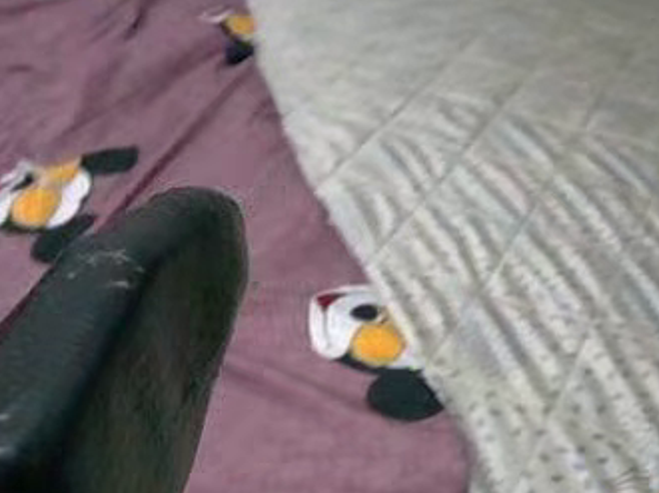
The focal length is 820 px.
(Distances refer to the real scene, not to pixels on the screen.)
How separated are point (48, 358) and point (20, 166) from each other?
72.1cm

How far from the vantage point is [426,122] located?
84.4 cm

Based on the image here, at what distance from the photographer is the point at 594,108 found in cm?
86.8

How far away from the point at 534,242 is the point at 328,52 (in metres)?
0.39

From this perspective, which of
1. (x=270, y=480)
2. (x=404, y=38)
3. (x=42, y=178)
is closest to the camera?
(x=270, y=480)

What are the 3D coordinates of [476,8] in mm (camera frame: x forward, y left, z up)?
(1070, -199, 323)

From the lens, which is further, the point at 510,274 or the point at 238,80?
the point at 238,80

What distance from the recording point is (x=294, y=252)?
652mm

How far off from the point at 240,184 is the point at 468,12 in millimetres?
499

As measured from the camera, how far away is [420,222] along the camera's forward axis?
719mm

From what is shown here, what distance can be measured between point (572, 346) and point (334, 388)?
186 millimetres

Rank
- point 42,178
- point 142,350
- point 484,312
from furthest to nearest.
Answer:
1. point 42,178
2. point 484,312
3. point 142,350

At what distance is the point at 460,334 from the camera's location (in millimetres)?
616

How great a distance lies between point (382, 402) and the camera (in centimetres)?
54.5

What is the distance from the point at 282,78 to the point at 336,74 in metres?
0.06

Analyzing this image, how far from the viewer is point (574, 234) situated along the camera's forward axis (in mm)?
701

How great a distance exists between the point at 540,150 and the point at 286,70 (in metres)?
0.31

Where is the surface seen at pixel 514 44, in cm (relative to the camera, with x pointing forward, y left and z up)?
(98.4, -23.1, 25.3)

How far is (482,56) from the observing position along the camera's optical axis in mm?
958

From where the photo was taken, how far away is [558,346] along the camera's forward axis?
60.4 centimetres

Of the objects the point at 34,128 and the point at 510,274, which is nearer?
the point at 510,274

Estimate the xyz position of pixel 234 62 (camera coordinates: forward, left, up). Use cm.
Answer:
(89.2, 10.1, 20.0)

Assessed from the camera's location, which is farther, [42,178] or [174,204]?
[42,178]
